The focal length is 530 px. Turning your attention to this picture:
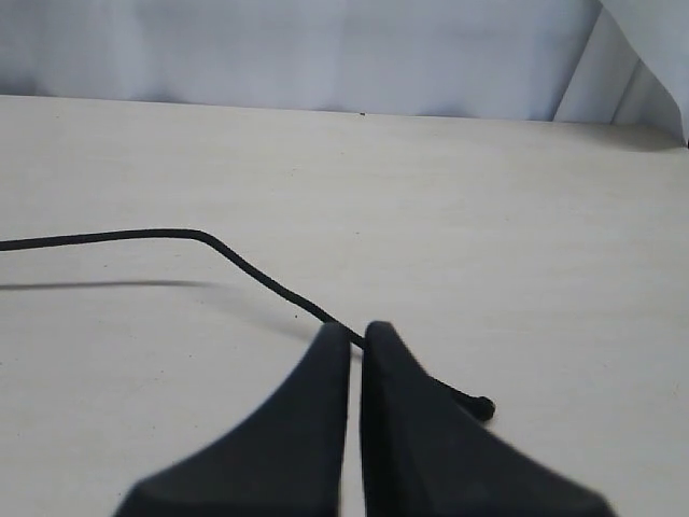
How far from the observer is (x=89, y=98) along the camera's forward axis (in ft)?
2.198

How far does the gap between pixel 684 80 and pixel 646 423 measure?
0.485 meters

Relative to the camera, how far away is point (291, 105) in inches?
27.74

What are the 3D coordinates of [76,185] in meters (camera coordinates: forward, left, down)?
(0.503, 0.250, -0.049)

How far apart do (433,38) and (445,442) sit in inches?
26.27

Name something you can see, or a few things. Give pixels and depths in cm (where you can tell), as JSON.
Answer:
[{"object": "cord", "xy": [160, 233]}, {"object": "small knob", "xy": [484, 407], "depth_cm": 33.3}]

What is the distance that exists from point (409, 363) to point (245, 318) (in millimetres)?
301

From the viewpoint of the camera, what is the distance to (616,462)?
318 millimetres

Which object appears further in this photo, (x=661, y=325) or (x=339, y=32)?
(x=339, y=32)

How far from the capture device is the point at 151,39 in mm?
634

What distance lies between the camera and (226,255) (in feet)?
1.249

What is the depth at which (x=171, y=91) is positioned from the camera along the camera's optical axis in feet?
2.220

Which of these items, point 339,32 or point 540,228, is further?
point 339,32

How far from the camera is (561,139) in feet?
2.350

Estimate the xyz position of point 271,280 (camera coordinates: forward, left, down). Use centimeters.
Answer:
(38.1, 5.2, 3.1)

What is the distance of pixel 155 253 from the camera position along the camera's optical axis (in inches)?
17.01

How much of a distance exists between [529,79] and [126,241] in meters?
0.555

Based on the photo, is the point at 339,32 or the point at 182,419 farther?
the point at 339,32
